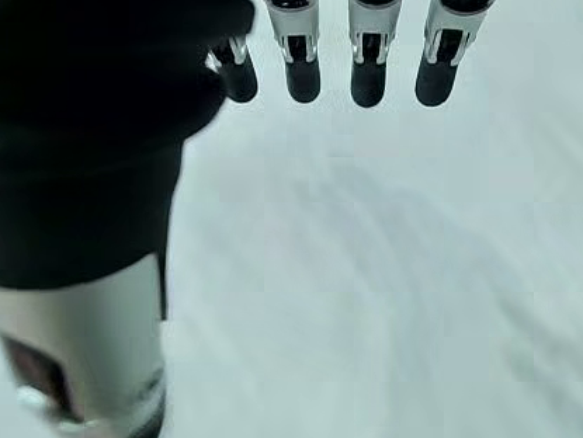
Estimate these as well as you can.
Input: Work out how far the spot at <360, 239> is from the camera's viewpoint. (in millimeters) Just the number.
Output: 261
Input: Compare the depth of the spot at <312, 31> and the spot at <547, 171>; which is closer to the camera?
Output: spot at <312, 31>
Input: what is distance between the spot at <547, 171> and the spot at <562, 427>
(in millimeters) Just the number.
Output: 171
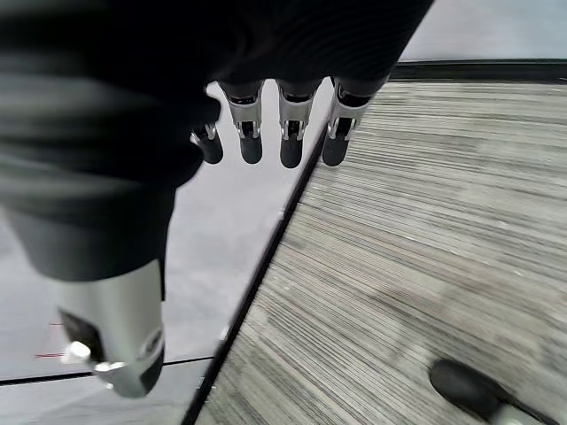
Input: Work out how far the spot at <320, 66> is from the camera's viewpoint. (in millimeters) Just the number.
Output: 78
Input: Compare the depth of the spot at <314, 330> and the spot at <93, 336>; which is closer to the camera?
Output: spot at <93, 336>
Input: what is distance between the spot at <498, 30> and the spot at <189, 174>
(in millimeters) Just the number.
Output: 730
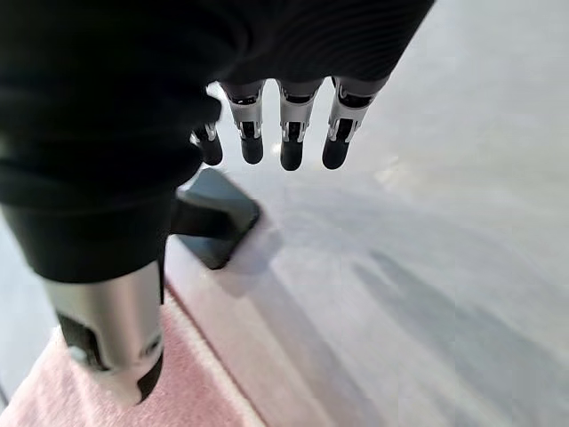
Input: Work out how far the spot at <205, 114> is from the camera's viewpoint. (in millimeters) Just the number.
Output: 60
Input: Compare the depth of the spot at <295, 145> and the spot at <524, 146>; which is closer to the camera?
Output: spot at <295, 145>
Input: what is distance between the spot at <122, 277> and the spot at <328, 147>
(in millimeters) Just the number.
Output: 139
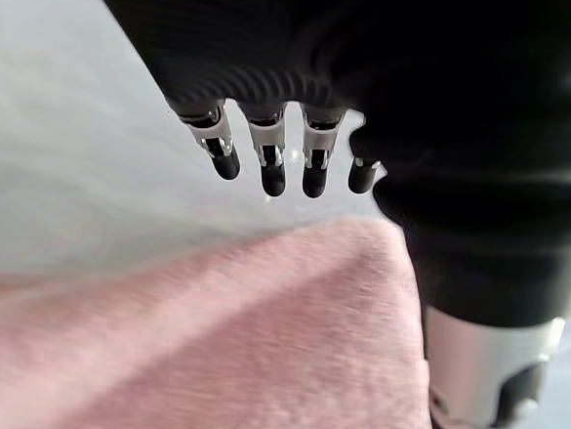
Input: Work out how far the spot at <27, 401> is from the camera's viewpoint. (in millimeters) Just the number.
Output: 152
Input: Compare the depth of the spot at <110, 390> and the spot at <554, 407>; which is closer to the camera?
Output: spot at <110, 390>
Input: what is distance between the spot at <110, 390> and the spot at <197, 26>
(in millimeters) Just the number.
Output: 182
